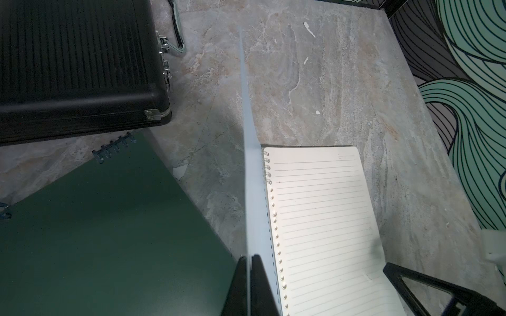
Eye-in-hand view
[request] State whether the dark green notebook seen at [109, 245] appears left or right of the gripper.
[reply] left
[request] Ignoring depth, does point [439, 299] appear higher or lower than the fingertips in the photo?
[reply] lower
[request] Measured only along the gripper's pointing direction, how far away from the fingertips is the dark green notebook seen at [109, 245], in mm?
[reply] 65 millimeters
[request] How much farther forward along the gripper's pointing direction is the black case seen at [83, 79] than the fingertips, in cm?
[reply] 11.6 centimeters
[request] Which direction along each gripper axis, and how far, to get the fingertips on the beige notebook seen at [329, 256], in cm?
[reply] 11.2 centimeters right; 13.7 centimeters down; 10.3 centimeters forward
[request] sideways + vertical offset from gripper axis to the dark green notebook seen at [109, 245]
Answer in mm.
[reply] 147 millimeters left; 70 millimeters down
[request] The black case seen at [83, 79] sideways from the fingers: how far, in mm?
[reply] 155 millimeters left
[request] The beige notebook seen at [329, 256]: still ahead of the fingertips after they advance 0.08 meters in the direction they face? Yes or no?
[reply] yes
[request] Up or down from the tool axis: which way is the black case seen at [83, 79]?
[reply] up
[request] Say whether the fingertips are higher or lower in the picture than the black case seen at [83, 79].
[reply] lower
